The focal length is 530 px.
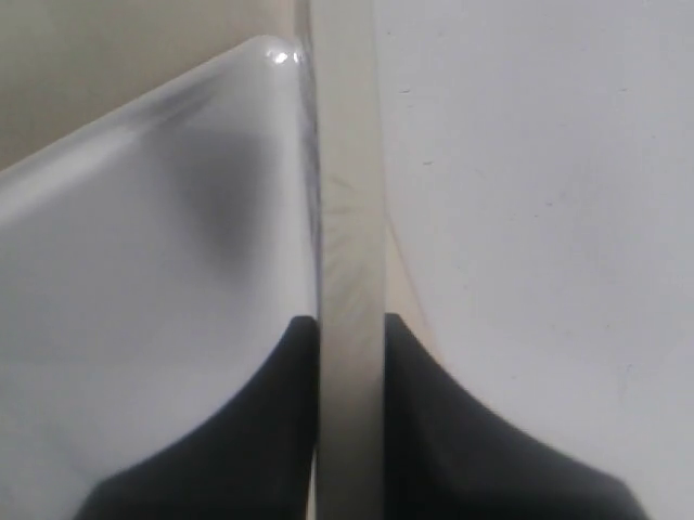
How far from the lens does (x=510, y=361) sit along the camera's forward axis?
1.452 feet

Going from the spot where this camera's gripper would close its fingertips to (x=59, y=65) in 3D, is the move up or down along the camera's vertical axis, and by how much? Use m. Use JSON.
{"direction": "up", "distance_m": 0.102}

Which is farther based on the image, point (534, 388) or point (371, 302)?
point (534, 388)

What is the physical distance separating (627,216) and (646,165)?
0.034m

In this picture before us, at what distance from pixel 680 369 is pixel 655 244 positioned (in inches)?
4.07

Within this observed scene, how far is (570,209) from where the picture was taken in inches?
12.81

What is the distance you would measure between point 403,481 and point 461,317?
38.1 cm

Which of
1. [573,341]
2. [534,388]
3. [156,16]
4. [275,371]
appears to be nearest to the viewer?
[275,371]

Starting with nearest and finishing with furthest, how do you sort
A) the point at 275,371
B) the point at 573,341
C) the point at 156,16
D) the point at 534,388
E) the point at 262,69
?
the point at 275,371 → the point at 156,16 → the point at 262,69 → the point at 573,341 → the point at 534,388

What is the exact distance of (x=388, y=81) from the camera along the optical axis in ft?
1.141

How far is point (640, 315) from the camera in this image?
1.128ft

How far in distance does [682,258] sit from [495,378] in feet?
0.678

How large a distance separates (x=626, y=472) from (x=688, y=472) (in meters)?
0.049

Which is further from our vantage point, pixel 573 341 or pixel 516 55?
pixel 573 341

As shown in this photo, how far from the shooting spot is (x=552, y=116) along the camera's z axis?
297 mm

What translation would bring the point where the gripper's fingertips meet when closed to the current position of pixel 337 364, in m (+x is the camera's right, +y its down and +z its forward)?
(-0.003, -0.010, -0.028)

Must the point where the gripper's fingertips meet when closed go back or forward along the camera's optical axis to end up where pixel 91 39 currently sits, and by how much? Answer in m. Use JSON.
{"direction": "forward", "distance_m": 0.115}

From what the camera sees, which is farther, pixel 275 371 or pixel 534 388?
pixel 534 388

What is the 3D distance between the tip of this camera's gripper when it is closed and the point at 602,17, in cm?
22.8

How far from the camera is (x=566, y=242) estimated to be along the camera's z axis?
342 mm

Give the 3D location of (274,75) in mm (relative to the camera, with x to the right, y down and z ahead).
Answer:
(-40, -93, 309)

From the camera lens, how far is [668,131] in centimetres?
27.0

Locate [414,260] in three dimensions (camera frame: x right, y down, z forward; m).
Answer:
(0.058, 0.020, 0.440)

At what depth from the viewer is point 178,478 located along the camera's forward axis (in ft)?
0.186

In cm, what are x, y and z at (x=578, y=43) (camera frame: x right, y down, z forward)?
(11.7, -9.6, 26.9)

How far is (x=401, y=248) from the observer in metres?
0.440

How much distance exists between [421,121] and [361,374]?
0.282 metres
